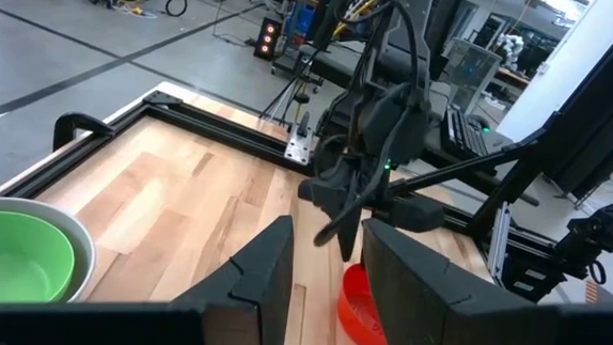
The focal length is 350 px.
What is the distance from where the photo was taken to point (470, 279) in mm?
68

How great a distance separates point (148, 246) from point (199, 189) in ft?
0.465

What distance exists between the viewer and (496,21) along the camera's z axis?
4.429 m

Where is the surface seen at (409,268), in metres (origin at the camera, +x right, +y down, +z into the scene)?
(0.021, 0.020, 0.073)

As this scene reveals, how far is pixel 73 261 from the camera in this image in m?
0.298

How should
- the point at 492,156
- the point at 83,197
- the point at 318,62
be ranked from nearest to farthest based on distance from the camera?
the point at 83,197
the point at 492,156
the point at 318,62

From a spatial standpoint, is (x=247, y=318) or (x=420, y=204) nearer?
(x=247, y=318)

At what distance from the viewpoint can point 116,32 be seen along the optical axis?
10.748 ft

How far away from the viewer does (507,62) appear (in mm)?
4518

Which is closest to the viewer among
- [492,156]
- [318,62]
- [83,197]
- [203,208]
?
[83,197]

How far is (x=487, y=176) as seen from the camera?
817mm

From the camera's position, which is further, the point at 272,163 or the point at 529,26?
the point at 529,26

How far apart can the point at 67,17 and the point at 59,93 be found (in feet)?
4.973

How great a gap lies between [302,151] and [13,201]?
50.8 cm

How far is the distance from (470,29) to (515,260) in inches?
181.23

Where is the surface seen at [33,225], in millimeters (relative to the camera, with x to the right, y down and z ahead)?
(-255, 50, 314)

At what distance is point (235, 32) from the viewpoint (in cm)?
474.2

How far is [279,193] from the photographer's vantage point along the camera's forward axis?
24.43 inches

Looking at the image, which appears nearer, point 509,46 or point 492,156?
point 492,156

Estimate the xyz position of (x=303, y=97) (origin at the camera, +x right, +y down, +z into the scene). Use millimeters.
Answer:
(-11, -269, 1249)

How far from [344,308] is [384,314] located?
1.214 feet

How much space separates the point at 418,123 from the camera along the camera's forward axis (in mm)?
344

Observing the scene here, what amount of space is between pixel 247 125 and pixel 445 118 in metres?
0.689
